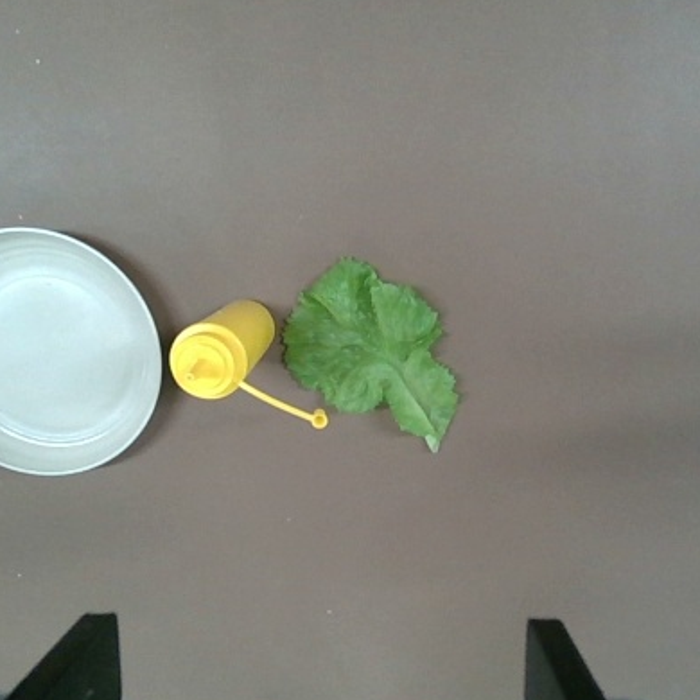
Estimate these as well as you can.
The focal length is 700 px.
> Which of the green lettuce leaf or the yellow squeeze bottle at pixel <216, 352> could be slid left, as the camera sees it, without getting any closer to the other?
The yellow squeeze bottle
> A robot computes the horizontal offset from the green lettuce leaf to the yellow squeeze bottle at pixel <216, 352> in image pixels, with x increasing rightward. Is that offset positive or negative?
Negative
